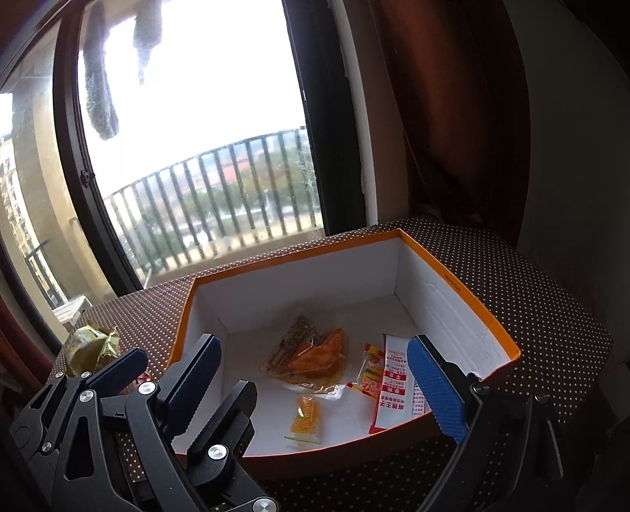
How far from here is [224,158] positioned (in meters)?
0.597

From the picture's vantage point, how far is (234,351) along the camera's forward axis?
0.320 metres

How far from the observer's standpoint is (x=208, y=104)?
501 mm

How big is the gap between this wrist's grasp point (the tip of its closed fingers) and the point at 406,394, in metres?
0.150

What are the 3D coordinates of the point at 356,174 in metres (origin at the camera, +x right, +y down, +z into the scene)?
(0.118, -0.259, 0.614)

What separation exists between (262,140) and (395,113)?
358 mm

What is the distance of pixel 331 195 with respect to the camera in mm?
667

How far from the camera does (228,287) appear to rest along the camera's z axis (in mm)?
308

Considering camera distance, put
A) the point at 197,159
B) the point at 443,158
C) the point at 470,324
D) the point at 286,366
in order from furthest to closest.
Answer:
1. the point at 197,159
2. the point at 443,158
3. the point at 286,366
4. the point at 470,324

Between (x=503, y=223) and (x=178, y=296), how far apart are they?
0.823 m

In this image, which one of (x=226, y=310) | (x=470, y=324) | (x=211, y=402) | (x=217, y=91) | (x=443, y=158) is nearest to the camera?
(x=470, y=324)

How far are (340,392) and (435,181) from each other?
1.521ft

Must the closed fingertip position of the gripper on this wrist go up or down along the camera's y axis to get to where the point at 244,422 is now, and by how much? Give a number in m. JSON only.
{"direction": "down", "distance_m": 0.025}

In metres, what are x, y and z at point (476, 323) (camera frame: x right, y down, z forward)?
(0.148, 0.048, 0.180)

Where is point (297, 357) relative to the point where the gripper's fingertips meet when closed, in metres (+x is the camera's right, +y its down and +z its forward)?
(-0.019, 0.066, 0.146)

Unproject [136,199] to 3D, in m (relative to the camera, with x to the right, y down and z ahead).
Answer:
(-0.536, -0.217, 0.578)

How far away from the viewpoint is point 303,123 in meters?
0.589

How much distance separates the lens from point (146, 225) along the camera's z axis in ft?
2.069

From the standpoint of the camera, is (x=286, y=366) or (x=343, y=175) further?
(x=343, y=175)

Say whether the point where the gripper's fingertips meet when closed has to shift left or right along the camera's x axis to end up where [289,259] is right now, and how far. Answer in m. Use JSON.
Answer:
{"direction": "left", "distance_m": 0.030}

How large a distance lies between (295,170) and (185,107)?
377 millimetres

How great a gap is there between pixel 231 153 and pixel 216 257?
335 millimetres

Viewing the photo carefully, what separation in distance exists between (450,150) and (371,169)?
0.207 m

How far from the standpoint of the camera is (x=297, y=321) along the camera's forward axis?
307mm

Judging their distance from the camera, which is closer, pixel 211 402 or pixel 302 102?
pixel 211 402

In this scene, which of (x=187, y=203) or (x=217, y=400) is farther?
(x=187, y=203)

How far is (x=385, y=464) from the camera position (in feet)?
0.563
